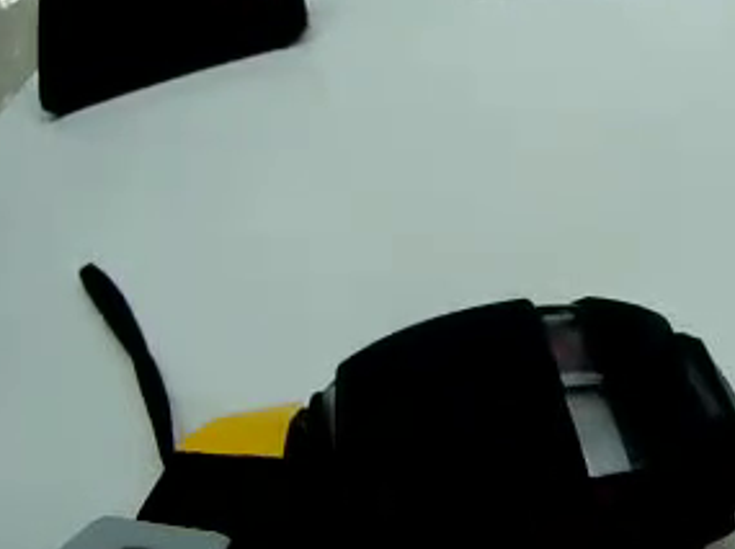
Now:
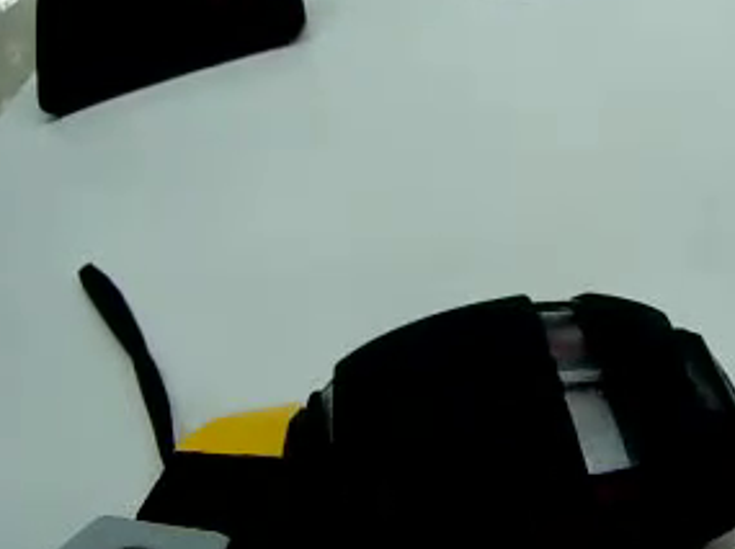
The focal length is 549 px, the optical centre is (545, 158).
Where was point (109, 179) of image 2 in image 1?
[110, 178]
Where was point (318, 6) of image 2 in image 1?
[320, 7]
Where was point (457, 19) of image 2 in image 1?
[461, 20]
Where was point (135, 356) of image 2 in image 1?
[135, 356]
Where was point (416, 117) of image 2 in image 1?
[420, 118]
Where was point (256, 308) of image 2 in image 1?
[258, 309]
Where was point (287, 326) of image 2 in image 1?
[289, 327]
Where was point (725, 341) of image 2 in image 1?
[731, 345]
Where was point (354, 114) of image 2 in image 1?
[357, 115]
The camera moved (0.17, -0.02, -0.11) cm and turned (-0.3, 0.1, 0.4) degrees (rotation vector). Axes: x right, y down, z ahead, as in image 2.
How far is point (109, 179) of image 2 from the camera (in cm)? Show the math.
In image 1: (110, 178)
Lens distortion: too large to triangulate
Depth by eye: about 24.2 cm
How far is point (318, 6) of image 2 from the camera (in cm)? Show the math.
In image 1: (320, 7)
Lens distortion: too large to triangulate
Depth by eye: about 42.3 cm
